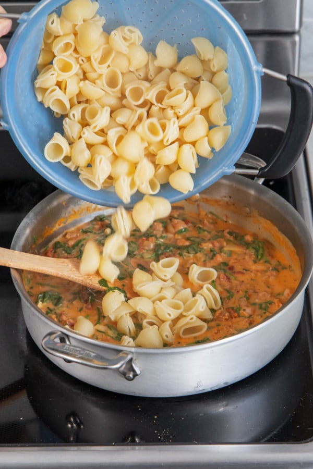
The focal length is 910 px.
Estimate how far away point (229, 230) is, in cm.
114.6
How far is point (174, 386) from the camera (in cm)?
87.5
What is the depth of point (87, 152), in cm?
96.3
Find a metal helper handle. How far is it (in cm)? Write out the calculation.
Pixel: (88, 356)
Endpoints: (42, 341), (140, 372)
Apparent span = √((140 - 42)² + (372 - 341)²) = 103 px
True span ≈ 9.5 cm
Distance from the camera = focal length · true span / apparent span = 910 · 9.5 / 103 = 83.9 cm
